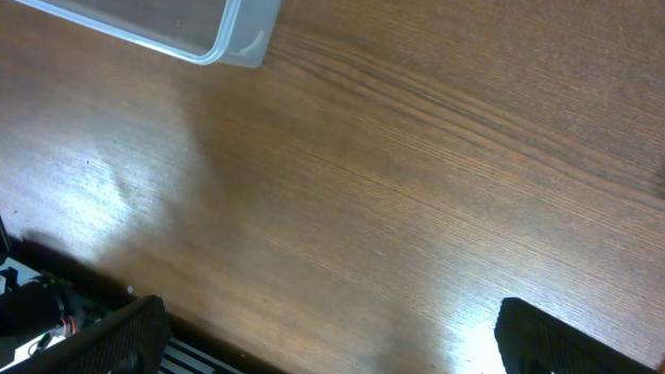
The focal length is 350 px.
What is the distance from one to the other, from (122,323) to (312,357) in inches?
13.73

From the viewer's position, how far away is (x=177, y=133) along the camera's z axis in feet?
1.213

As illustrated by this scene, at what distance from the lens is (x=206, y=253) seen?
38.8 cm

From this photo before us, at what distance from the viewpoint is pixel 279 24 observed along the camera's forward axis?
328mm

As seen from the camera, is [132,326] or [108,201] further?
[108,201]

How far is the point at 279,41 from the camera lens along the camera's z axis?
330 millimetres

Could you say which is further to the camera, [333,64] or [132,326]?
[333,64]

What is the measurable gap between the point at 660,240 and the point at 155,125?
492 millimetres

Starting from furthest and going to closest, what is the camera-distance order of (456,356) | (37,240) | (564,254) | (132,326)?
(37,240) → (456,356) → (564,254) → (132,326)

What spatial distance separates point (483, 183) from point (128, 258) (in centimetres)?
40.9

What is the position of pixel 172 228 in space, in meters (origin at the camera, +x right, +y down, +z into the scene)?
(-0.184, 0.048, 0.392)

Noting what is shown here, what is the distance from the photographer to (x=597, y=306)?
31.3 cm

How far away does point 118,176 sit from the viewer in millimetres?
395

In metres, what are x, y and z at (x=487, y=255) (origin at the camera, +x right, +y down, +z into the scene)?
(0.146, 0.065, 0.325)

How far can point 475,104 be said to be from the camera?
12.01 inches

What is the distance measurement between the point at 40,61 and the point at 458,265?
1.676 ft

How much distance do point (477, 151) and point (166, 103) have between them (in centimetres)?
31.9

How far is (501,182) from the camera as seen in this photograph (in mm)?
311

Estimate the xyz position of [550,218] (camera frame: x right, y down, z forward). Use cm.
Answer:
(19.5, 2.8, 30.8)

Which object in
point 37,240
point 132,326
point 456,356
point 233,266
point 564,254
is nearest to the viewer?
point 132,326

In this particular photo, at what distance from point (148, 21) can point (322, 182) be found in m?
0.248

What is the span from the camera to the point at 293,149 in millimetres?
346

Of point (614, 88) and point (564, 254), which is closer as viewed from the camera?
point (614, 88)
